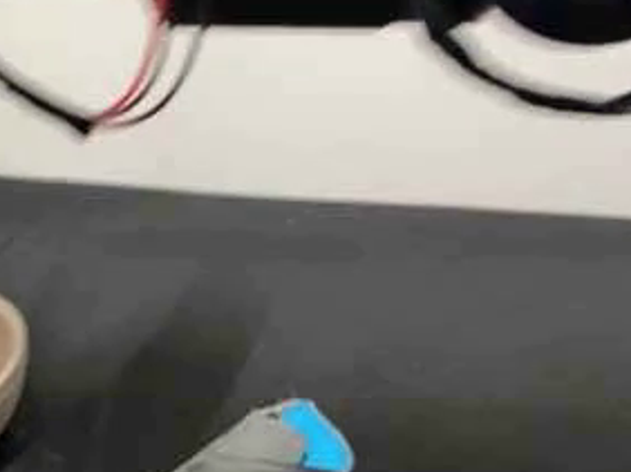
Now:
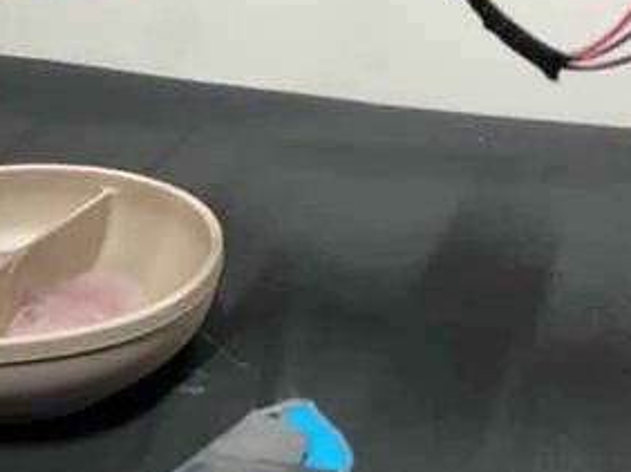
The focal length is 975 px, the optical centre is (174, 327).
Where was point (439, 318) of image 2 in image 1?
[233, 400]
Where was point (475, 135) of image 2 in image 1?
[276, 221]
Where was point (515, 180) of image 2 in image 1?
[308, 262]
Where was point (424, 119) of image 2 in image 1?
[231, 208]
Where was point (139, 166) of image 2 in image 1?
out of view
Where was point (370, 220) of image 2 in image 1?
[177, 309]
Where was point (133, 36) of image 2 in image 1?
out of view
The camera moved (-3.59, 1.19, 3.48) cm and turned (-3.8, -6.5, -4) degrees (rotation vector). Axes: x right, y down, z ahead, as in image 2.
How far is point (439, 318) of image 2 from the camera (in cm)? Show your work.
Match in image 1: (233, 400)
Lens distortion: small
With the camera's turn undone = (233, 400) rotated by (3.8, 6.5, 4) degrees = (342, 344)
Shift in x = 342 - 439 = -97 px
Pixels from centre = 342 - 174 = 168 px
Depth = (focal length * move right - pixels from centre * move ahead) / shift = (975 * (-3.59) - 168 * 3.48) / (-97) = (-3500.25 - 584.64) / (-97) = -4084.89 / (-97) = 42.1 cm
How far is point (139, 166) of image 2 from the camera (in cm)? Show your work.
Match in image 1: out of view, so can't triangulate
Estimated depth ~ 57.5 cm
